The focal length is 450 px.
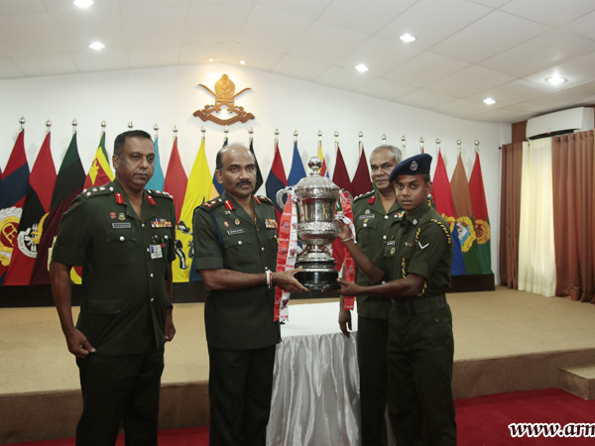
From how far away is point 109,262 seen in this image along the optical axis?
5.40 feet

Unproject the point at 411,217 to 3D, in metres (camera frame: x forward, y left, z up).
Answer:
(1.98, -0.50, 0.02)

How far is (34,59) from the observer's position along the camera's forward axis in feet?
15.4

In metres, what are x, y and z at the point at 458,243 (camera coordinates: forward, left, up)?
(6.23, -2.22, -0.28)

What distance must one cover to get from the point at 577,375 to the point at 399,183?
7.26ft

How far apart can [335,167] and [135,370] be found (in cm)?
452

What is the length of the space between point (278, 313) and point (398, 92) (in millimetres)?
4878

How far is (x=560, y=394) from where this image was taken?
122 inches

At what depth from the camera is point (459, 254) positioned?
617 centimetres

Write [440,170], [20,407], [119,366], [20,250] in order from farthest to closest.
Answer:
1. [440,170]
2. [20,250]
3. [20,407]
4. [119,366]

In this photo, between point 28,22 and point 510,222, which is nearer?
point 28,22

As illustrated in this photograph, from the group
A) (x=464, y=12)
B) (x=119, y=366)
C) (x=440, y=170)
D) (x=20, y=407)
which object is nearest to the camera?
(x=119, y=366)

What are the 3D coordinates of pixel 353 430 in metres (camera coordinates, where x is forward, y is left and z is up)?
(2.22, -0.28, -1.02)

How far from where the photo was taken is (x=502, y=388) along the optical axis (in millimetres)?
3098

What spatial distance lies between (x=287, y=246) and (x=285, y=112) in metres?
4.46

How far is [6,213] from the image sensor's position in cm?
494

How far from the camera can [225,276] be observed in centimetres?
171

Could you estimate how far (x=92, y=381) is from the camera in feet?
5.24

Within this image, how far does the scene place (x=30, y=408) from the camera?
2359 millimetres

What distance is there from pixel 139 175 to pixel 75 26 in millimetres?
3209

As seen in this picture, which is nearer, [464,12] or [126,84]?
[464,12]

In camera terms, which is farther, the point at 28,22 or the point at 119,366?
the point at 28,22

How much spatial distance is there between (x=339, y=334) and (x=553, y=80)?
4.29 m
